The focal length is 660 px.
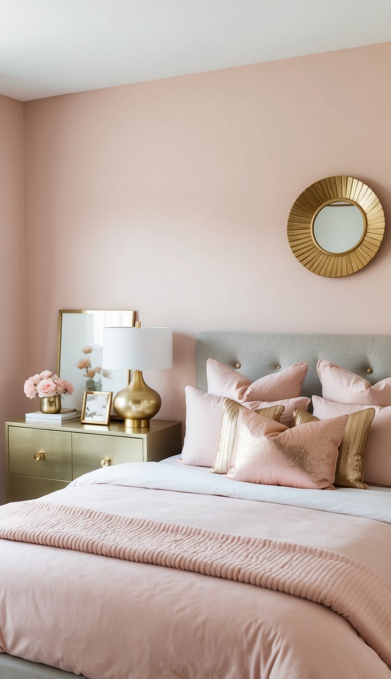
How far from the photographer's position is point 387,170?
3215mm

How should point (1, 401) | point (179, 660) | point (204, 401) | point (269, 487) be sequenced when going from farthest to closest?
point (1, 401)
point (204, 401)
point (269, 487)
point (179, 660)

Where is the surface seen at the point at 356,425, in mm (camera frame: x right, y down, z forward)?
(656, 348, 2703)

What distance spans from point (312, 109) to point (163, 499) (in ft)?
6.88

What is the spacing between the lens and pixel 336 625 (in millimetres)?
1632

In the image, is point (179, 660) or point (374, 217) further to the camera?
point (374, 217)

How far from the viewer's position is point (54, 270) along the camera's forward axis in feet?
13.7

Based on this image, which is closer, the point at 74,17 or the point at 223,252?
the point at 74,17

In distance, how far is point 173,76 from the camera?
146 inches

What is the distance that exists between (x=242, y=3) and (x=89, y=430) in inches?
85.9

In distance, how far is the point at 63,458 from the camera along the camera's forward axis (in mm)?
3627

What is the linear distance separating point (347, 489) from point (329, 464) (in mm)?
133

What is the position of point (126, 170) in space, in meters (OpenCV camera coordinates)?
(-0.40, -0.99, 3.89)

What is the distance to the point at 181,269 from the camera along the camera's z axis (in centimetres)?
376

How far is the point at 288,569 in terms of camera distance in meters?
1.79

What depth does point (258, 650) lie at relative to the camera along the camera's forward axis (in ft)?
5.26

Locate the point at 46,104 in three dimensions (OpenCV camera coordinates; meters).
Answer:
(-0.93, -1.46, 4.12)

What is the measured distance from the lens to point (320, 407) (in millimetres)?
3006

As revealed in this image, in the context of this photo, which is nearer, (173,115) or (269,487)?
(269,487)

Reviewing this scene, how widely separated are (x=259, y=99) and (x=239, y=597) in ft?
8.65

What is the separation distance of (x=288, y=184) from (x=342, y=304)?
27.2 inches

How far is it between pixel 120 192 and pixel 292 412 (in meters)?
1.74

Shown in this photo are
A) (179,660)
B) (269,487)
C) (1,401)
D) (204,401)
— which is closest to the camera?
(179,660)
